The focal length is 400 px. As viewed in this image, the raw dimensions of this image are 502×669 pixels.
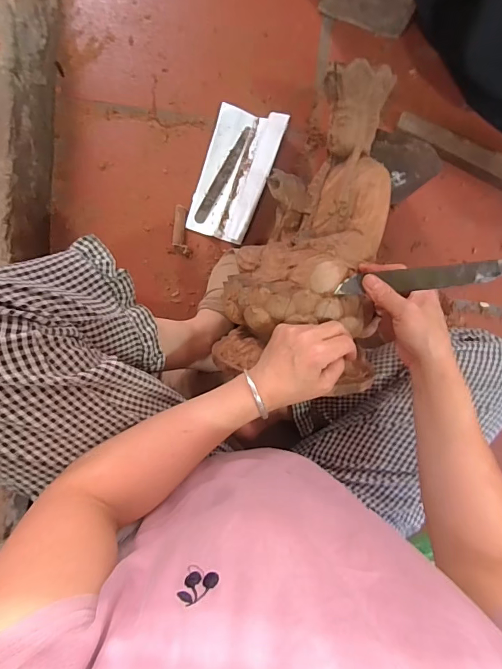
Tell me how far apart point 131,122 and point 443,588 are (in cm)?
73.5

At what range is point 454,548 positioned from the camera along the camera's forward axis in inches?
15.03

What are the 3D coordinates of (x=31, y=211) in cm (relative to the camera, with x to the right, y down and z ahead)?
(-34.5, -19.4, 63.4)

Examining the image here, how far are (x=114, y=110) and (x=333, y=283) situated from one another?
500mm

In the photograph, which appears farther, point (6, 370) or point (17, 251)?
point (17, 251)

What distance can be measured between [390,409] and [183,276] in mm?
387

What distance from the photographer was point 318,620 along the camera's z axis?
0.709 ft

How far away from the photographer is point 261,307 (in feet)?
1.53

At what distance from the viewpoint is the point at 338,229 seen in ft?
1.69

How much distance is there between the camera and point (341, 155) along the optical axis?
1.690ft

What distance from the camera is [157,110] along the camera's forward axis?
669mm

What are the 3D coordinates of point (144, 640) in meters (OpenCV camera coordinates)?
(-0.051, 0.146, 0.192)

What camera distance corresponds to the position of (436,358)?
1.356 ft

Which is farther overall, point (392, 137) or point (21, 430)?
point (392, 137)

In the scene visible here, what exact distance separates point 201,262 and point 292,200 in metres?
0.20

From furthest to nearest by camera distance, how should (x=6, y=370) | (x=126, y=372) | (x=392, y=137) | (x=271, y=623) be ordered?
(x=392, y=137), (x=126, y=372), (x=6, y=370), (x=271, y=623)

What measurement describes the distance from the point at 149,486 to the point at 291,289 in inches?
10.14

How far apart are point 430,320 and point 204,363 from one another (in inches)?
12.70

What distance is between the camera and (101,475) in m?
0.34

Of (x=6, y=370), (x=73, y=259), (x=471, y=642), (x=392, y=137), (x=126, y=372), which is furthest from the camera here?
(x=392, y=137)

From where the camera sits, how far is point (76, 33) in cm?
66.5

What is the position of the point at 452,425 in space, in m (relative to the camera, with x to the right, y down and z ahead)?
(0.203, 0.091, 0.405)

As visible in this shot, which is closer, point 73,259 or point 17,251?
point 73,259
